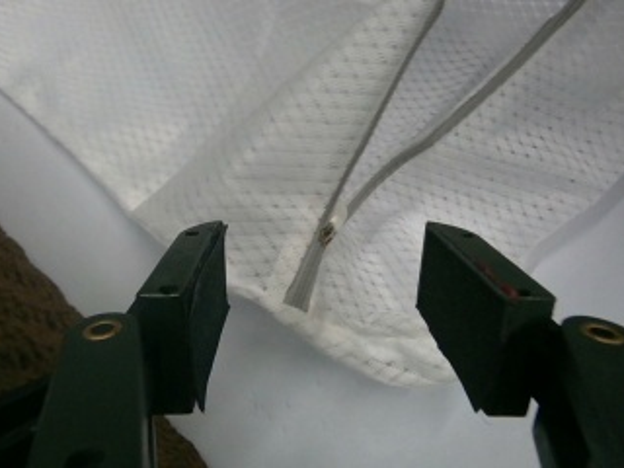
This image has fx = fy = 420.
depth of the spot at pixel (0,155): 9.1 inches
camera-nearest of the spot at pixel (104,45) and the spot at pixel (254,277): the spot at pixel (254,277)
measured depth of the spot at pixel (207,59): 10.4 inches
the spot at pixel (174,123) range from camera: 9.7 inches
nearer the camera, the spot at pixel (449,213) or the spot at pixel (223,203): the spot at pixel (223,203)
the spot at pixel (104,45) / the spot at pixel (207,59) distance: 2.7 inches
